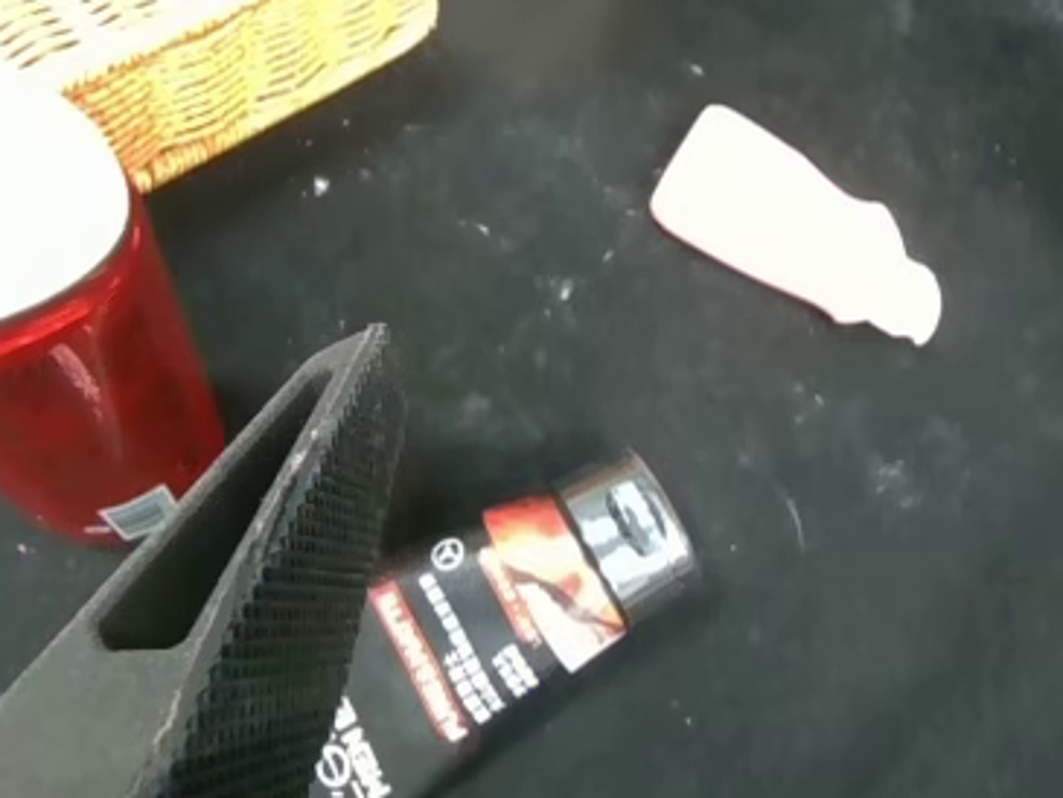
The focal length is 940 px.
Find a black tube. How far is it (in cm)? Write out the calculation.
Position in the image: (511, 598)
Edges: (401, 557), (515, 701)
Size in the image = sqrt((515 - 401)^2 + (701 - 557)^2) = 184 px
Physical size: about 5.1 cm
Depth = focal length * physical size / size in the image = 940 * 5.1 / 184 = 26.1 cm
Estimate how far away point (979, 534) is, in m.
0.350
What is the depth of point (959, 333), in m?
0.383
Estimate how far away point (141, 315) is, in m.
0.177
